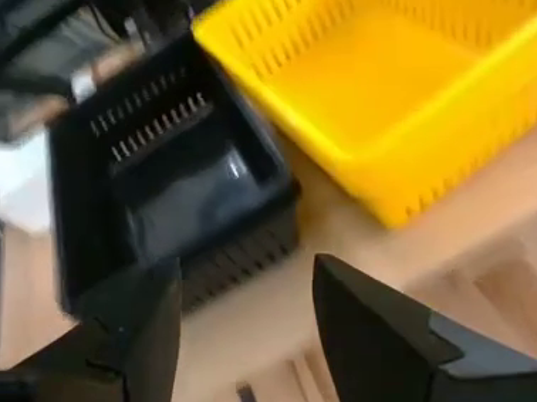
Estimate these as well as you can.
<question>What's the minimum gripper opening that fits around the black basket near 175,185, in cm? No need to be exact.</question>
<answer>11 cm.</answer>
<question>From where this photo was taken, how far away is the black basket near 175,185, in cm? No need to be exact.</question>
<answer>28 cm.</answer>
